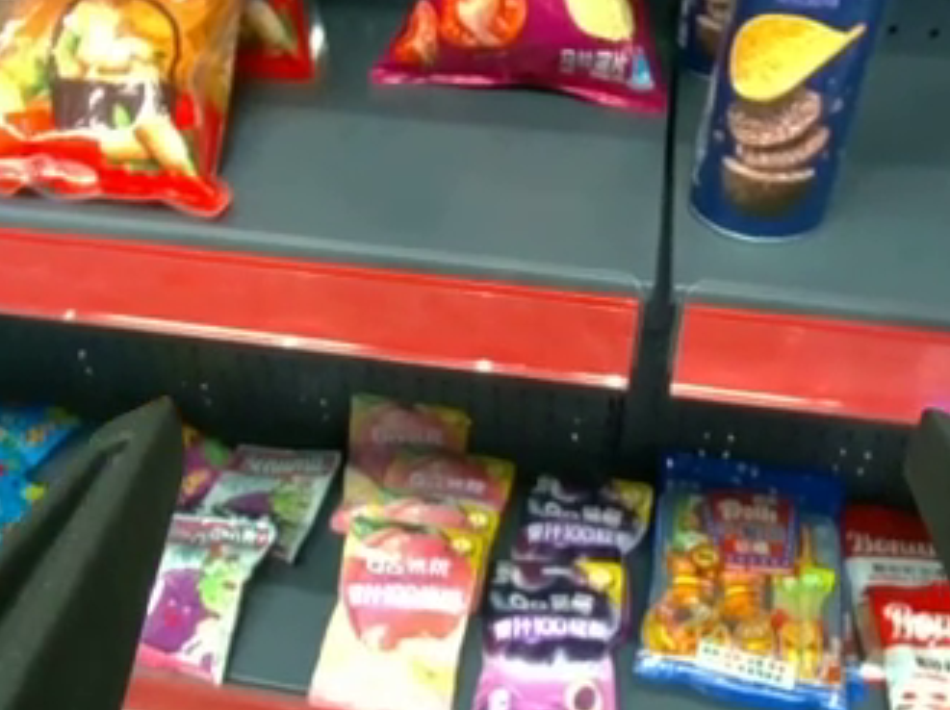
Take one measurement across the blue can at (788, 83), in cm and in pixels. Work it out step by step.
Physical span ≈ 6.0 cm
Endpoints: (718, 65), (854, 101)
Apparent span = sqrt((854 - 718)^2 + (101 - 65)^2) = 141 px
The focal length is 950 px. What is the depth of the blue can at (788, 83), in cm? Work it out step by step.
Depth = focal length * physical span / apparent span = 950 * 6.0 / 141 = 40.4 cm
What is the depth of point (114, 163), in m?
0.443
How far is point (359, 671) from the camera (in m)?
0.734
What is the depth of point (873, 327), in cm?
40.3
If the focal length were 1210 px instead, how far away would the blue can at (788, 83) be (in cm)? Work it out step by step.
Depth = focal length * physical span / apparent span = 1210 * 6.0 / 141 = 51.5 cm
